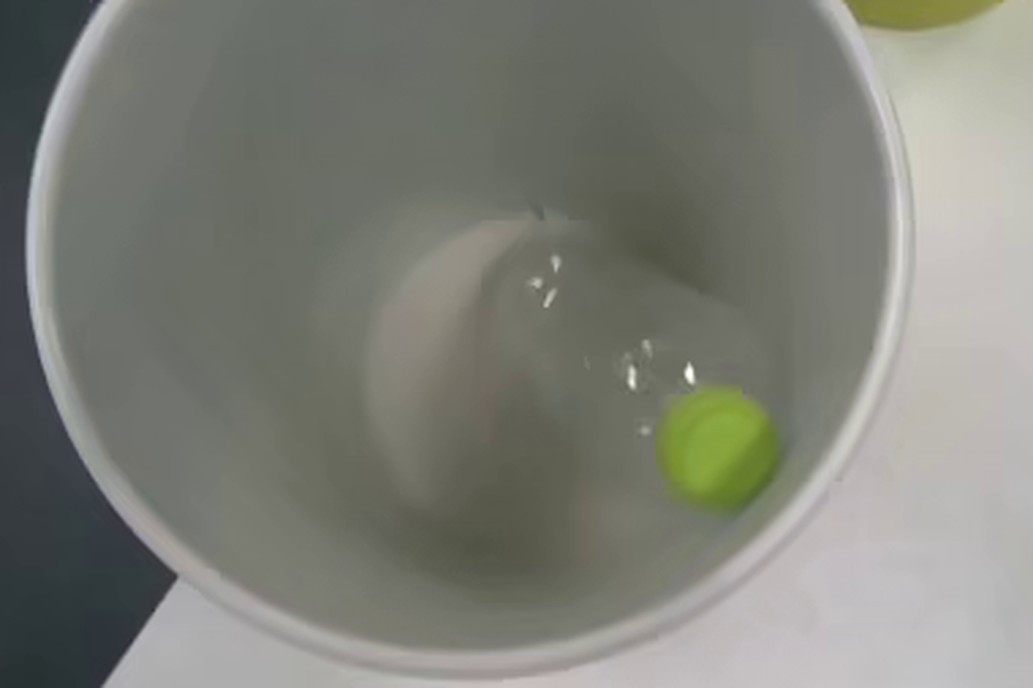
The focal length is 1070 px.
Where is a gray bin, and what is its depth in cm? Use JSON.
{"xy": [259, 23], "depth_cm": 27.5}
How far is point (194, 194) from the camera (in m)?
0.29
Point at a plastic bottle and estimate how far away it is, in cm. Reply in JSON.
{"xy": [615, 360], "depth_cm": 42.8}
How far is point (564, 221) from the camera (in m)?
0.43
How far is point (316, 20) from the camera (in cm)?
28.7
